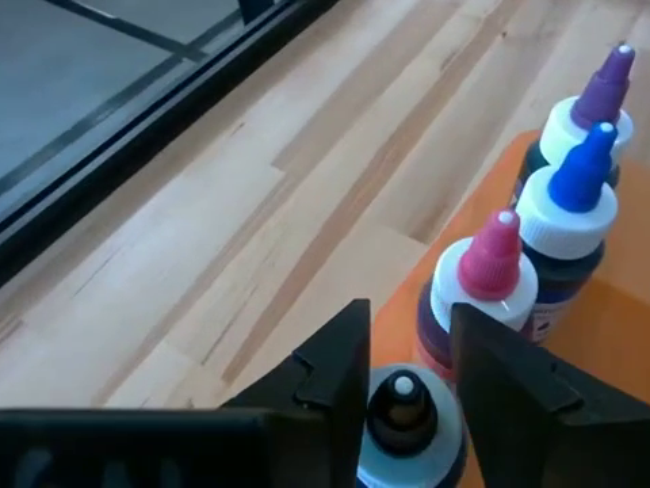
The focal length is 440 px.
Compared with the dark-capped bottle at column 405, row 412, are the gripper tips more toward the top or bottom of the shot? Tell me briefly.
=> The gripper tips are closer to the top edge than the dark-capped bottle at column 405, row 412.
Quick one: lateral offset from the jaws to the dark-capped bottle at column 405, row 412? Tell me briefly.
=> For the dark-capped bottle at column 405, row 412: 5 millimeters left.
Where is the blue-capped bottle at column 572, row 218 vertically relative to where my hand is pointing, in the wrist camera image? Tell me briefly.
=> Moving 21 millimeters up aligns it.
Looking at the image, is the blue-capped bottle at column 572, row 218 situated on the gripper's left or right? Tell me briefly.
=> Confirmed: right.
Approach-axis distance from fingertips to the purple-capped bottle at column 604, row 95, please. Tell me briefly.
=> The purple-capped bottle at column 604, row 95 is 48 millimeters ahead.
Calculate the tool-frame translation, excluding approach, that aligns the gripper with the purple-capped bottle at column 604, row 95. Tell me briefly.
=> Go 60 millimeters right and 54 millimeters up.
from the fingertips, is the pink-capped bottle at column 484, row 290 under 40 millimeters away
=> yep
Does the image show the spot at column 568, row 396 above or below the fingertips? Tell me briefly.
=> The spot at column 568, row 396 appears below the fingertips in the image.
